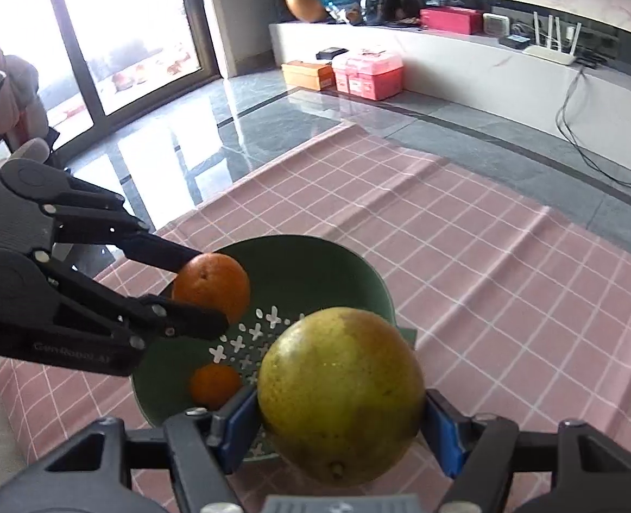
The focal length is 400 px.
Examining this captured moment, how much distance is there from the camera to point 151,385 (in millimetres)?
276

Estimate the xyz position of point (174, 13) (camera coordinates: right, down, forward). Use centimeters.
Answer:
(-90.4, -154.8, 213.2)

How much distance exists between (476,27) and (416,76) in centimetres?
37.7

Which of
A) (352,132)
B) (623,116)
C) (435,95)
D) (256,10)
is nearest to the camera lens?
(352,132)

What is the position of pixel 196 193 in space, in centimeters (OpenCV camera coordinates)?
(-43.7, -23.7, 144.6)

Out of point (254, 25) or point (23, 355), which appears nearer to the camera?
point (23, 355)

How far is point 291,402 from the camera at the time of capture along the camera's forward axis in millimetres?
111

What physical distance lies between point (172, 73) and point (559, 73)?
2215 mm

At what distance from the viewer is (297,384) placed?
0.369ft

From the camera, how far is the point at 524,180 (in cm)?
119.1

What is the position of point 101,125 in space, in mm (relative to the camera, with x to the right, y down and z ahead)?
(-1276, -805, 2105)

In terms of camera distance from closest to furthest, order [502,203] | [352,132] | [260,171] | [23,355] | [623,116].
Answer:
[23,355] < [502,203] < [260,171] < [352,132] < [623,116]

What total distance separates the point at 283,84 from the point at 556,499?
7.632 feet

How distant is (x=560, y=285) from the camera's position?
1.191 feet

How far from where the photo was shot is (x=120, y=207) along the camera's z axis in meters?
0.230

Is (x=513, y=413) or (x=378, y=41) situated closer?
(x=513, y=413)

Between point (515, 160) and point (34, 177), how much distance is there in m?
1.413

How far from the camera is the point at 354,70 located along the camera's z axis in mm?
1724

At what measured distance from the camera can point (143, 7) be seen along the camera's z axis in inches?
78.08

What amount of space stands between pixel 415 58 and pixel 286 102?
2.136ft

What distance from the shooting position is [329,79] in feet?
6.303

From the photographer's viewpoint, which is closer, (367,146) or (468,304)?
(468,304)

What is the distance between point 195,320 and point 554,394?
0.282m
